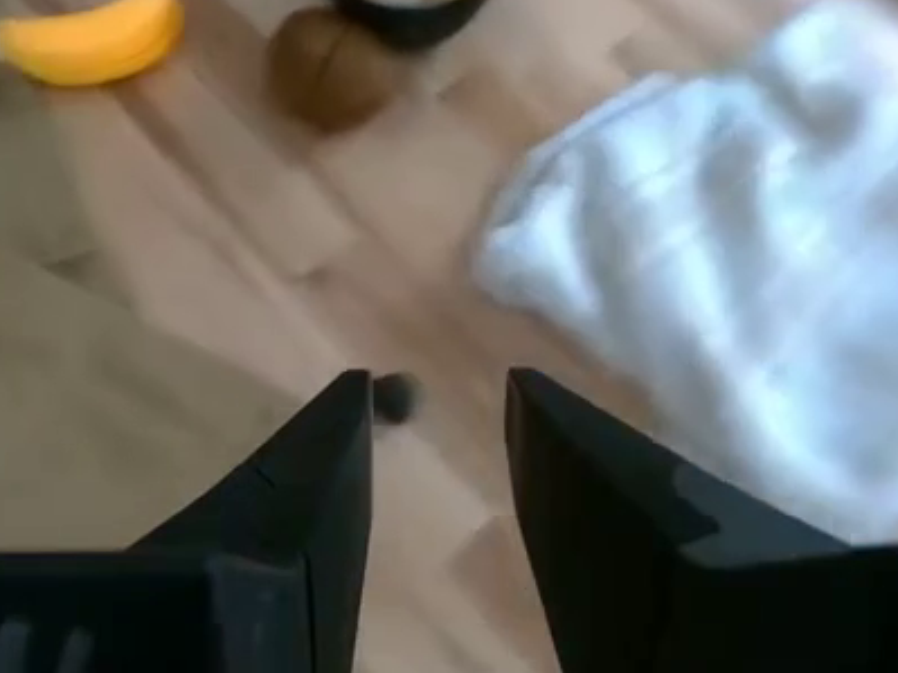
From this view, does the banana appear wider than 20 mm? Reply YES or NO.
YES.
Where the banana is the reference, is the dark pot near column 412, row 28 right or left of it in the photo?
right
